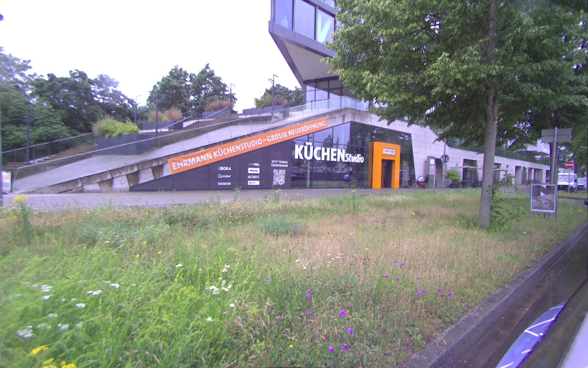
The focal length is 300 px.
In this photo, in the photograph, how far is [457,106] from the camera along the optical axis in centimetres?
781

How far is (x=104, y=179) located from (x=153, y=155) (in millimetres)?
2917

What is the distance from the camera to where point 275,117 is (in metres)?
22.8

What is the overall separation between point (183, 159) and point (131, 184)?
2.89m

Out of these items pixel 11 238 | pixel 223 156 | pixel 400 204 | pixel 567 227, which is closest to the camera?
pixel 11 238

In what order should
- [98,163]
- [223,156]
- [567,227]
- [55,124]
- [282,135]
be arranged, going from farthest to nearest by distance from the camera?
[55,124] > [282,135] > [223,156] > [98,163] > [567,227]

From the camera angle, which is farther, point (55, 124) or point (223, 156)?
point (55, 124)

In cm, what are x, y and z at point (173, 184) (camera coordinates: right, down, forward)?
(-624, 22, 1628)

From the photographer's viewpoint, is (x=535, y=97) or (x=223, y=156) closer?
(x=535, y=97)

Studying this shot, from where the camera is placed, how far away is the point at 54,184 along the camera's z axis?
520 inches

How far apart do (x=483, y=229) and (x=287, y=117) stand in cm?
1589

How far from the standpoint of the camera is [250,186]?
63.0ft

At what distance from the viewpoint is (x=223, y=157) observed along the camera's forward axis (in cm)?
1801

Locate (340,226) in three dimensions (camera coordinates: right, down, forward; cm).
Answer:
(111, 98, 677)

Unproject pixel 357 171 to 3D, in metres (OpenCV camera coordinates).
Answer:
(10.39, -1.32, 46.78)

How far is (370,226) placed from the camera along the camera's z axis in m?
7.21

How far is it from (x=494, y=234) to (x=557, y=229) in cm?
252

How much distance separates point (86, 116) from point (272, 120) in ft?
86.5

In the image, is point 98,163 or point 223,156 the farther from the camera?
point 223,156

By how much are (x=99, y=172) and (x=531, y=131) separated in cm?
2228

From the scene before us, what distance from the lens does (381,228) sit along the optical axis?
6725mm

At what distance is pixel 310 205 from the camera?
381 inches

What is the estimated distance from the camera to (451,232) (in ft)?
20.5
